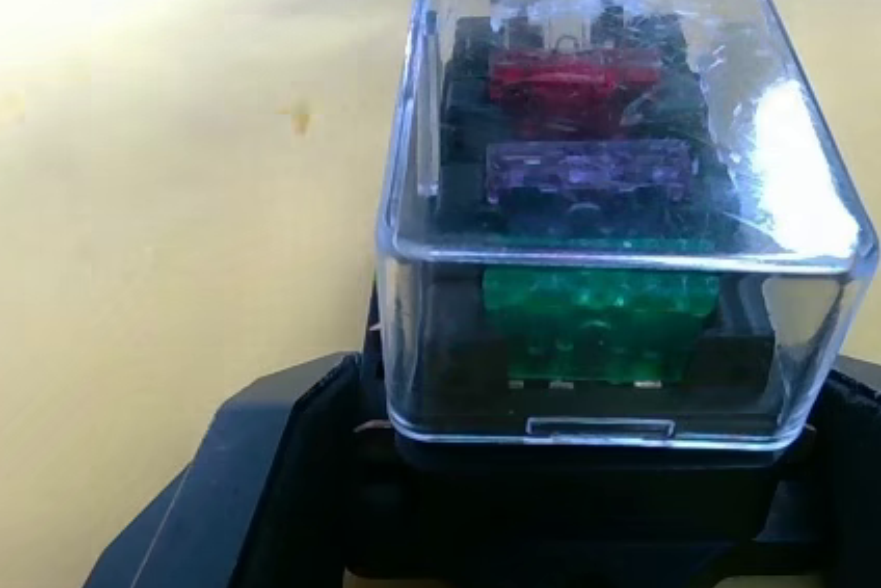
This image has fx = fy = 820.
Q1. Sanity check: how long is the green fuse really, in meters?
A1. 0.018 meters

Q2. What's the depth to the green fuse, in meters?
A2. 0.071 meters

